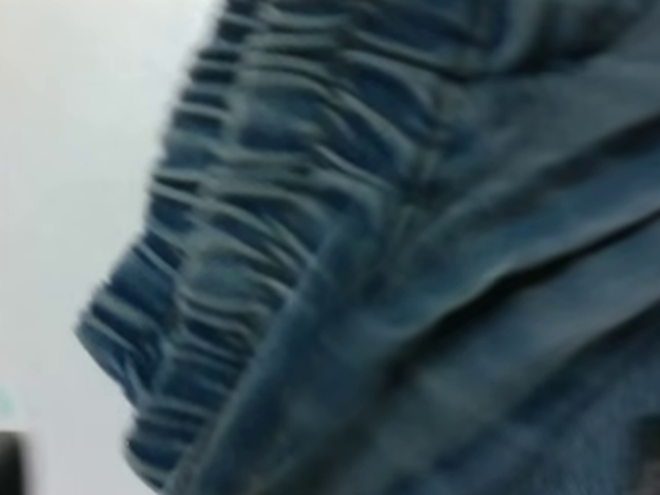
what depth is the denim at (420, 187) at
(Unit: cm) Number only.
19.0
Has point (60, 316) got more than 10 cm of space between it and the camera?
yes
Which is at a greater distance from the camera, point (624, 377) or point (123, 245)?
point (123, 245)
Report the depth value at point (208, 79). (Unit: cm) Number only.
20.4
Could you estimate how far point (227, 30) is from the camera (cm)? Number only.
20.2
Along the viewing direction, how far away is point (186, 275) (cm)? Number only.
20.1
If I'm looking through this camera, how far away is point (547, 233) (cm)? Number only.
19.2
